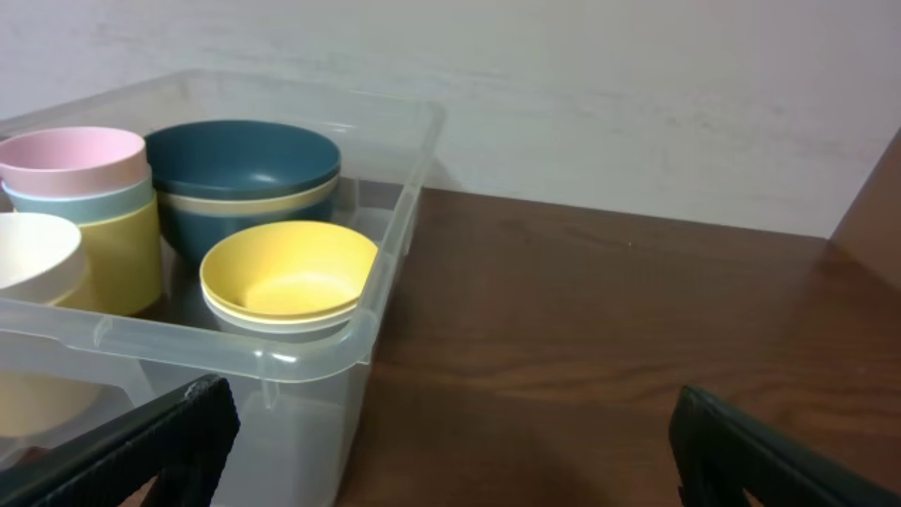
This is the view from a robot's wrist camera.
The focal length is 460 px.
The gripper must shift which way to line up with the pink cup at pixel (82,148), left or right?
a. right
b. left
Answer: b. left
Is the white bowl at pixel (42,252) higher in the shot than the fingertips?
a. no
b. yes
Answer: b. yes
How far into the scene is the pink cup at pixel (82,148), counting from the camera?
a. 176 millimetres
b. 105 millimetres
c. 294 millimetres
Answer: c. 294 millimetres
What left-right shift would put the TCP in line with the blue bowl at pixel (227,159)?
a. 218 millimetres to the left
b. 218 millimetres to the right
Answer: a. 218 millimetres to the left
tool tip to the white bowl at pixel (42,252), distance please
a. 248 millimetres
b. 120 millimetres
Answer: a. 248 millimetres
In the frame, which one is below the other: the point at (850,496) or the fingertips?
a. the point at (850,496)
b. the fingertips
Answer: a. the point at (850,496)
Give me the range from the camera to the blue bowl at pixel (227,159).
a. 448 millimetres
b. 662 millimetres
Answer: a. 448 millimetres
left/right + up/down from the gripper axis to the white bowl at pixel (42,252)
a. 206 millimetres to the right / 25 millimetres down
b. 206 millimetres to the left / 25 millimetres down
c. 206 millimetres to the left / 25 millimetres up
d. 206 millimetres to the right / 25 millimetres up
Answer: b. 206 millimetres to the left / 25 millimetres down
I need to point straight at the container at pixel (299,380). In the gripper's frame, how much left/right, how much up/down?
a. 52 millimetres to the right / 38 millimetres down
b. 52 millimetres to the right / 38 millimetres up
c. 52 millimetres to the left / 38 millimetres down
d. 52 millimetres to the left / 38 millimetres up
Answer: c. 52 millimetres to the left / 38 millimetres down
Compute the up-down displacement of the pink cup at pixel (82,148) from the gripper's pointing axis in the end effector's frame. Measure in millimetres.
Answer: 10 millimetres up
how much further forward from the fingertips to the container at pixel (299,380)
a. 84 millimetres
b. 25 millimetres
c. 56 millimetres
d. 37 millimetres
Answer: c. 56 millimetres
